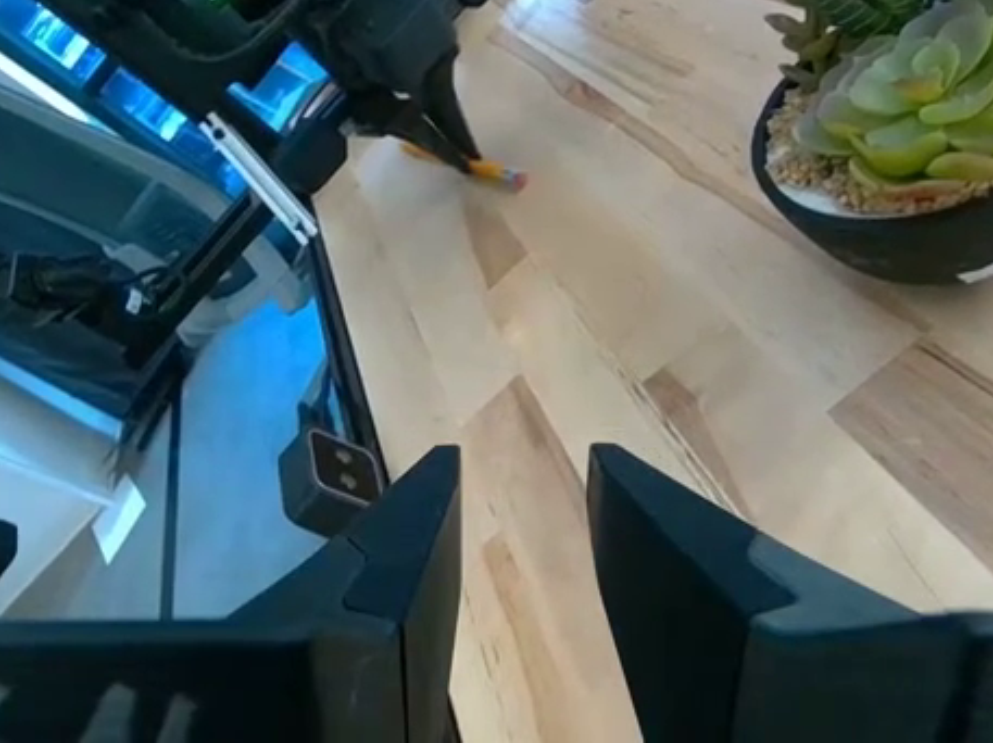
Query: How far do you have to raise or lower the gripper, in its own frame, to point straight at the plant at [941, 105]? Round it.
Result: The gripper should go 5 cm up.
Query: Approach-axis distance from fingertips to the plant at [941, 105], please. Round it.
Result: 9 cm from the fingertips.
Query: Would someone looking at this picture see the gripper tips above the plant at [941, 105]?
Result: No.
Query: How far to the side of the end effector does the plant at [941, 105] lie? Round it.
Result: Around 11 cm to the right.
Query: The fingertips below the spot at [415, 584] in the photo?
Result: No.
